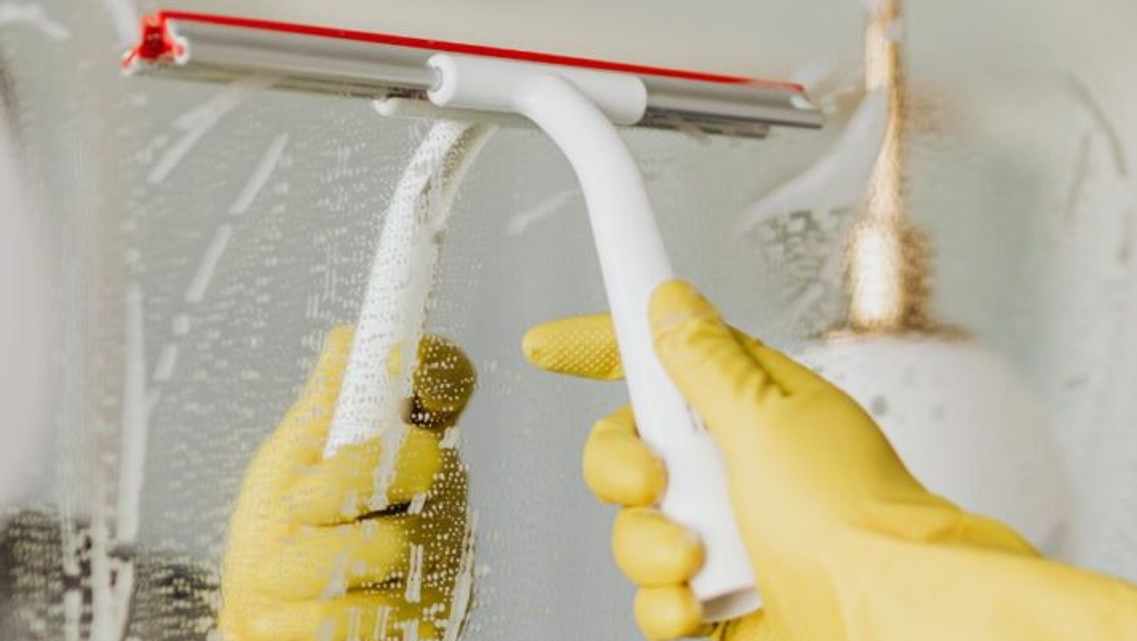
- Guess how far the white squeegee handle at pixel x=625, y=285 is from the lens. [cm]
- Around 81 cm.
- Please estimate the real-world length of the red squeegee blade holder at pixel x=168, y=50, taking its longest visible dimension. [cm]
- 22 cm, roughly.
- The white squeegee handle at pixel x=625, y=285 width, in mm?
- Close to 24 mm.
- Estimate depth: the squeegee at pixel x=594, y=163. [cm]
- 82 cm or so.
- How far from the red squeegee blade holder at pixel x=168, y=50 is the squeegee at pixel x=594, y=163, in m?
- The distance is about 0.15 m.
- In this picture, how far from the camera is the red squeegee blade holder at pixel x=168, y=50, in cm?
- The depth is 77 cm.
